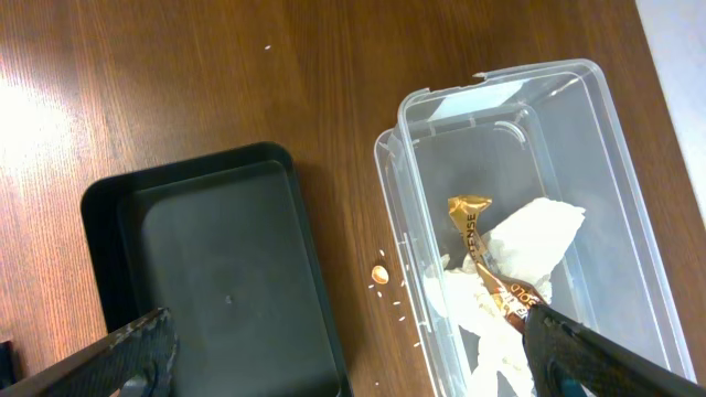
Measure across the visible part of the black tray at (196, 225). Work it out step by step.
Physical span ~ 19.0 cm
Edges: (105, 315), (318, 266)
Span in the image = sqrt((318 - 105)**2 + (315 - 266)**2) = 219 px
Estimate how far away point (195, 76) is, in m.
0.369
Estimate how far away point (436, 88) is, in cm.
40.2
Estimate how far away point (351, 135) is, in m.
0.384
